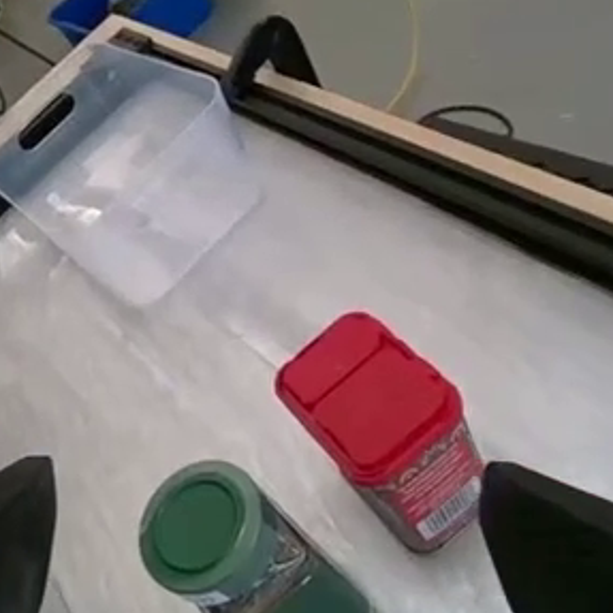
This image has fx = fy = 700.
Operator: Please report the distance between the lens and the red square-capped spice tin. Tell me briefly.
Robot: The range from the camera to the red square-capped spice tin is 240 millimetres.
Operator: wondering how long the red square-capped spice tin is
Tell me briefly.
Robot: The span of the red square-capped spice tin along its longest direction is 97 millimetres.
Operator: Wider than 80 millimetres? I mean the red square-capped spice tin. Reply YES or NO.
Robot: NO.
